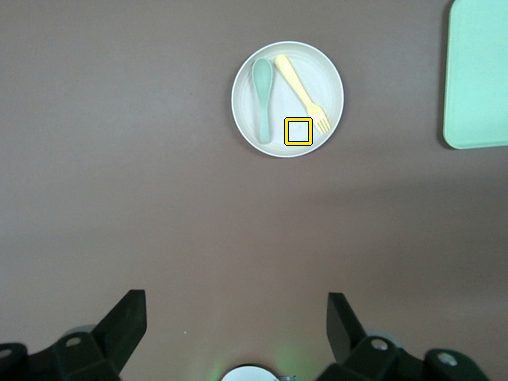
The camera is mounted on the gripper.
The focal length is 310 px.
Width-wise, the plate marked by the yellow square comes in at 20.2 centimetres.
